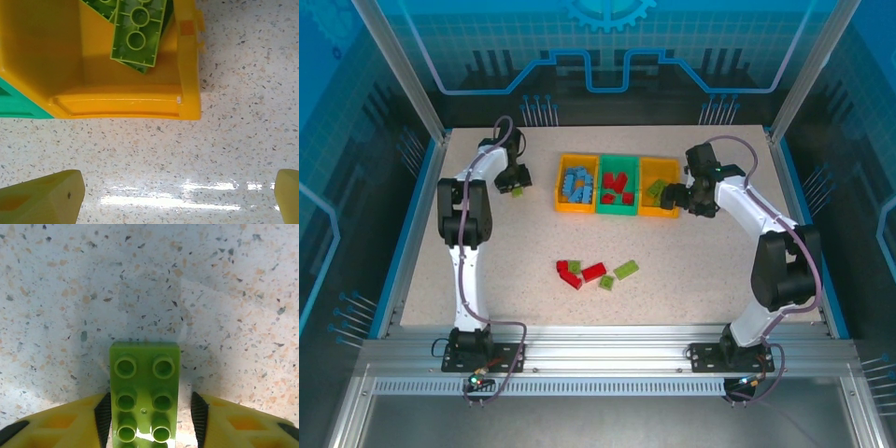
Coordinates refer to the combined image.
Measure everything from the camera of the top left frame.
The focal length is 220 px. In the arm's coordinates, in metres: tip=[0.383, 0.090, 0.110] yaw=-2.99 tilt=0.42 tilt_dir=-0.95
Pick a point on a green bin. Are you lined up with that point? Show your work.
Green bin: pixel (14, 103)
Going straight down, the gripper lands at: (200, 129)
Error right in the picture ~ -0.144 m
Error up in the picture ~ 0.026 m
Picture right, in the arm's axes = (cos(yaw), sin(yaw)) = (cos(-2.99), sin(-2.99)) = (-0.989, -0.151)
Picture up, in the arm's axes = (-sin(yaw), cos(yaw)) = (0.151, -0.989)
Move = error right * picture right + error up * picture up = -0.144 * (-0.989, -0.151) + 0.026 * (0.151, -0.989) = (0.146, -0.004) m
New position = tip + move = (0.383, 0.090) + (0.146, -0.004) = (0.529, 0.086) m
Length of the move = sqrt(0.146**2 + (-0.004)**2) = 0.146 m
Lined up (within 0.02 m)? 0.146 >= 0.02, so no
